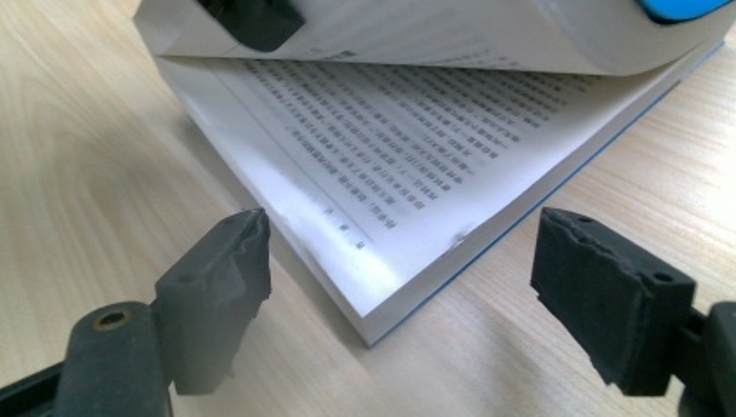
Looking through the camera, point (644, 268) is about 6.6 cm away.
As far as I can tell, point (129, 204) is 17.1 cm from the camera.
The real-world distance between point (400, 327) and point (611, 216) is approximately 9.3 cm.
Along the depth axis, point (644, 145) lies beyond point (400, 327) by 3.8 cm.
